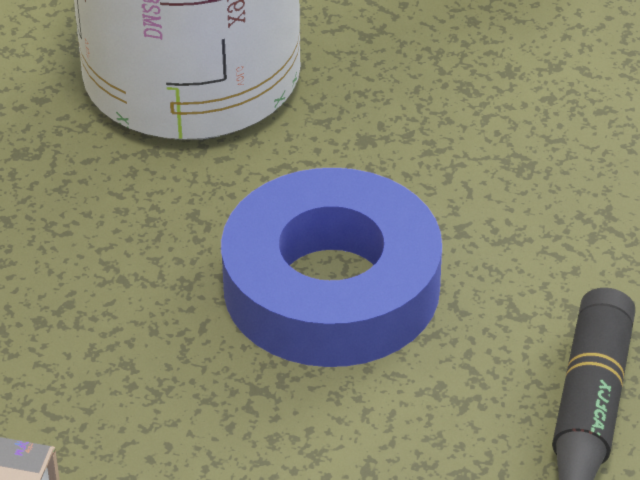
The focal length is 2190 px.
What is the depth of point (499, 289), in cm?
67.6
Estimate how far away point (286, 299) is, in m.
0.647
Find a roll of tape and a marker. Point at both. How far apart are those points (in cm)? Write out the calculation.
Roll of tape: at (338, 307), depth ≈ 64.5 cm
Marker: at (593, 383), depth ≈ 62.6 cm
Gap in the image plane ≈ 7.6 cm
Depth gap = 64.5 − 62.6 = 1.9 cm
Straight-line distance = √(gap in the image plane² + depth gap²) = √(7.6² + 1.9²) = 7.8 cm
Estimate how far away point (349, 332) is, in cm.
64.3
